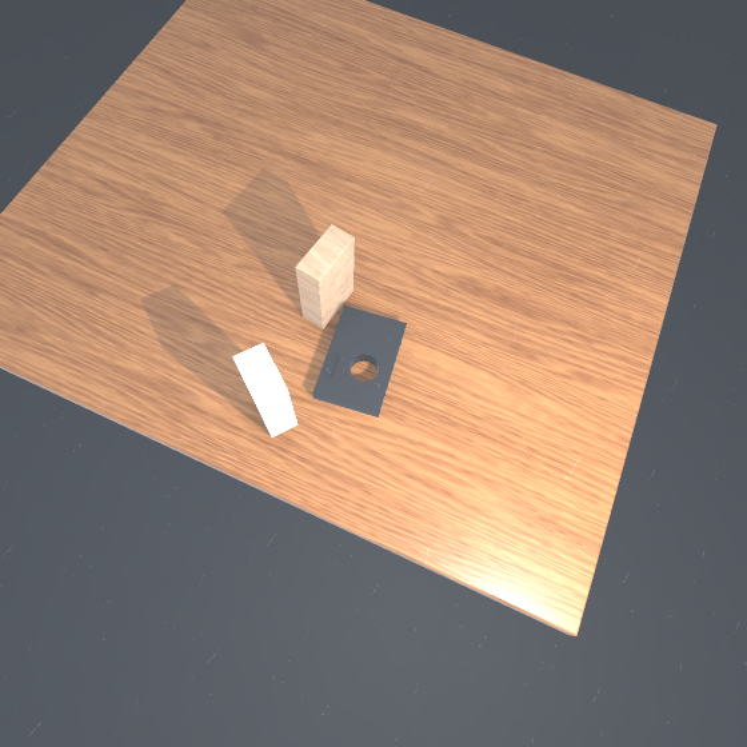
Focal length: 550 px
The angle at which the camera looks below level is 69 deg.
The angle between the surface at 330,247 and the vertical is 90 deg.
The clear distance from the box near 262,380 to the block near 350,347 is 3.3 centimetres.
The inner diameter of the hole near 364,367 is 3.6 centimetres.
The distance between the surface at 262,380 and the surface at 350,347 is 16.8 centimetres.
